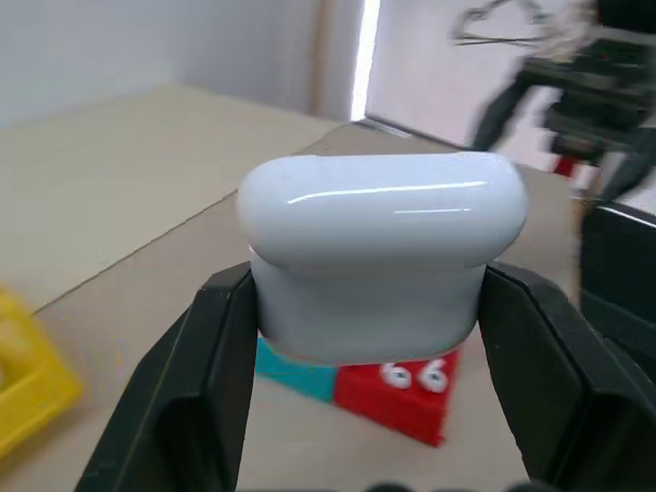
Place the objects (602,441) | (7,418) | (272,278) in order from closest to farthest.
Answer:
1. (602,441)
2. (272,278)
3. (7,418)

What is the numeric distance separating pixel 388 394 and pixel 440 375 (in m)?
0.04

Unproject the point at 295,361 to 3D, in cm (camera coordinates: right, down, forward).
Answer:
(-0.7, 2.6, 9.5)

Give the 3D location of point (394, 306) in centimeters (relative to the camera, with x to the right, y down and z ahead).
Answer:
(1.4, 1.3, 8.8)

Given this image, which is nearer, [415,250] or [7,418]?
[415,250]

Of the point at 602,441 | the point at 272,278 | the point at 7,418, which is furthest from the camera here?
the point at 7,418

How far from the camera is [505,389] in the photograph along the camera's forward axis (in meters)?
0.08

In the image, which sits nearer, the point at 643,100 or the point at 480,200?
the point at 480,200

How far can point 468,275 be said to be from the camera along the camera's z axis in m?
0.09

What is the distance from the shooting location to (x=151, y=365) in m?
0.06

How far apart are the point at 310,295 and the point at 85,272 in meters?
0.32

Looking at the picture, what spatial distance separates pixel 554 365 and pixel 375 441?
7.96 inches

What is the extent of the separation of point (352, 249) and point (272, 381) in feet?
0.71

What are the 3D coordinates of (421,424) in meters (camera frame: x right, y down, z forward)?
(0.054, 0.103, 0.244)

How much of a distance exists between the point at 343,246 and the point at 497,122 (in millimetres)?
215

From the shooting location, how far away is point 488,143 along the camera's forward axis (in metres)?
0.26

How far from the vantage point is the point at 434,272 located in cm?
8.4

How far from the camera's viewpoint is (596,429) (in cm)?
6.2

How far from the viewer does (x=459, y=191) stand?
0.248 ft

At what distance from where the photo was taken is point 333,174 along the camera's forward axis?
78mm

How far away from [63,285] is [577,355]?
1.164 feet

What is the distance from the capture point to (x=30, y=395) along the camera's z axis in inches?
8.56

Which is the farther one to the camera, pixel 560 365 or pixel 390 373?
pixel 390 373
